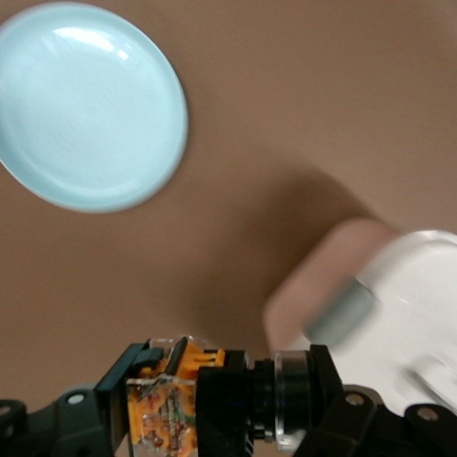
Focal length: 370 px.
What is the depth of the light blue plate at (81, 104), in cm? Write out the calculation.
Physical span ≈ 18.6 cm
Edges: (13, 175), (149, 39)
Span in pixels = √((149 - 13)² + (175 - 39)²) = 192 px
Depth = focal length · physical span / span in pixels = 370 · 18.6 / 192 = 35.8 cm
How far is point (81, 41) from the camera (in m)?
0.340
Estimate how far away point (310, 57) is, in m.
0.387
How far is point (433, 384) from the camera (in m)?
0.352
